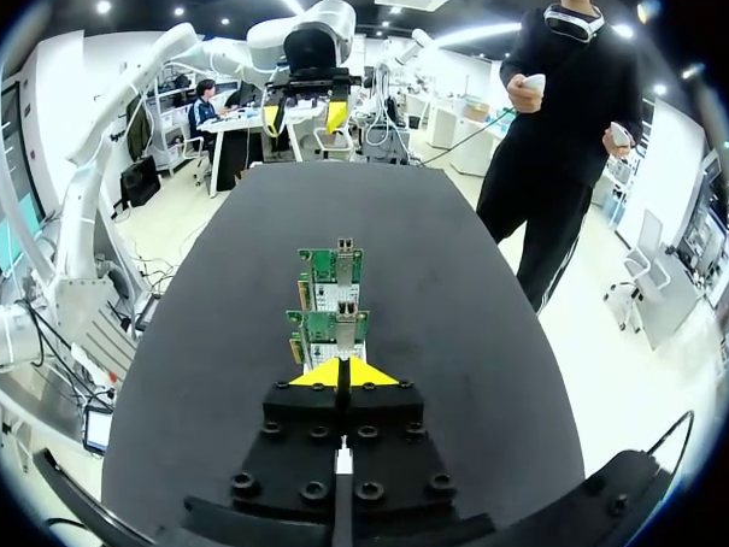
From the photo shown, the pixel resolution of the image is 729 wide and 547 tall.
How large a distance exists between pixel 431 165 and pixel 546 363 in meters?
3.175

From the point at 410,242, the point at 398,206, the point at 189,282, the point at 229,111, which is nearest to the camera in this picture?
the point at 189,282

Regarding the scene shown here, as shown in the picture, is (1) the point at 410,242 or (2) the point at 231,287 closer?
(2) the point at 231,287

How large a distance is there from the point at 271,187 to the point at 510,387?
717 mm

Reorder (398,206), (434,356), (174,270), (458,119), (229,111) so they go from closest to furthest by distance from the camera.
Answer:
1. (434,356)
2. (398,206)
3. (174,270)
4. (229,111)
5. (458,119)

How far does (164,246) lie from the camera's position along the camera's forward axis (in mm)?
1591

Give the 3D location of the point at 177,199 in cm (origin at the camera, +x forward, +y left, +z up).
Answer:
(212.5, 201.0, 79.7)

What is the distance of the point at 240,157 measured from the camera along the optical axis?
6.661ft

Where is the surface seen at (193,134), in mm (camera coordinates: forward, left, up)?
(2053, 1898, 1559)

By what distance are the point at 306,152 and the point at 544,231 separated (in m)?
2.382

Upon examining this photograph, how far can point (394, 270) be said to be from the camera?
1.460ft

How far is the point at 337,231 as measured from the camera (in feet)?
1.704

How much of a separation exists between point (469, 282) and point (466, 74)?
6679 mm

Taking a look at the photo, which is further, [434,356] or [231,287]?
[231,287]

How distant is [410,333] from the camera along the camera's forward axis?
0.354 m

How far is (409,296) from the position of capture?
0.403 m

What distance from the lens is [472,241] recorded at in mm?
523

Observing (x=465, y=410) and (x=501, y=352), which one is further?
(x=501, y=352)

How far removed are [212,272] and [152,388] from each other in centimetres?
24.1

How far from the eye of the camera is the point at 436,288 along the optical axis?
41.9 centimetres

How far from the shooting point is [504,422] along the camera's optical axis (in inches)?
9.95

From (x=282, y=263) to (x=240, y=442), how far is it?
310 mm

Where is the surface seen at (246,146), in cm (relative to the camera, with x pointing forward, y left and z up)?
(197.0, 108.7, 118.3)
